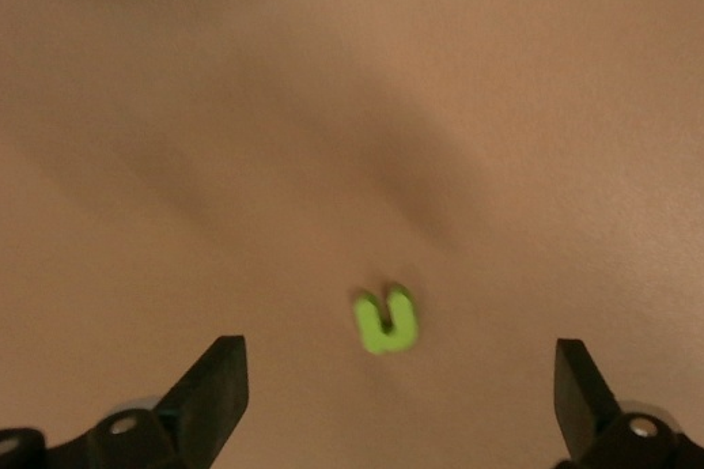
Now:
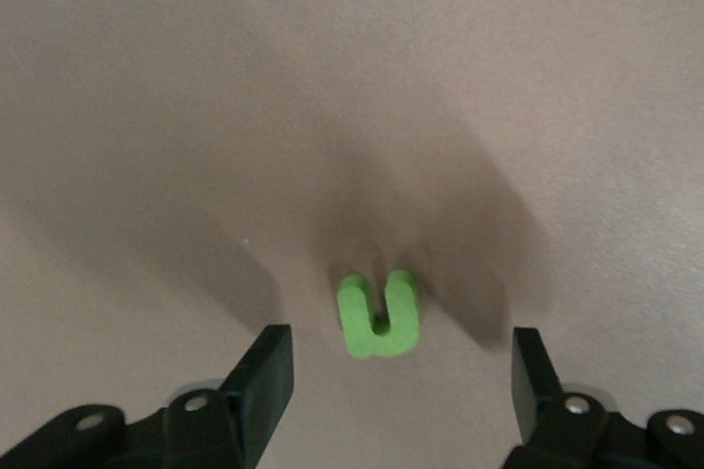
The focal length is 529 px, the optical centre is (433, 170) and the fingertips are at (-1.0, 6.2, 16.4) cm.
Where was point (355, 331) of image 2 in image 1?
[368, 332]
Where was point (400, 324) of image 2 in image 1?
[402, 325]
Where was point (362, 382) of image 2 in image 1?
[377, 371]
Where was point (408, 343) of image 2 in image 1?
[410, 339]
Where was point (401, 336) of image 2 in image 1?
[405, 334]
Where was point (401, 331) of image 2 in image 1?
[404, 330]
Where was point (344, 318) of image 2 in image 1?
[359, 324]
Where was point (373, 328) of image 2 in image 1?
[382, 330]
